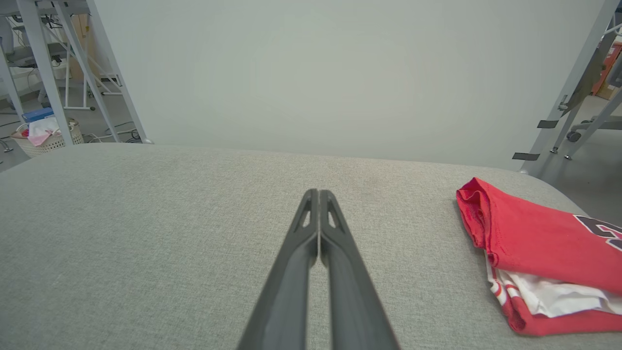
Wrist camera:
The 3D distance between point (89,293) and point (386,240) comes to 31.5 cm.
The 3D distance between point (562,59) and point (401,290) comes to 64.7 cm.
The 3D distance between point (133,135) and point (402,271) comes to 177.8 cm.
